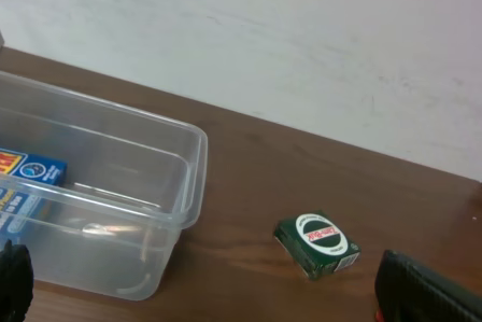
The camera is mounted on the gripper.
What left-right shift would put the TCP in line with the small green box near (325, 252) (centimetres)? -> Right: 11.7 centimetres
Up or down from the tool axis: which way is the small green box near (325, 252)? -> Down
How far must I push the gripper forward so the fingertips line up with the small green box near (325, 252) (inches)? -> 7.7 inches
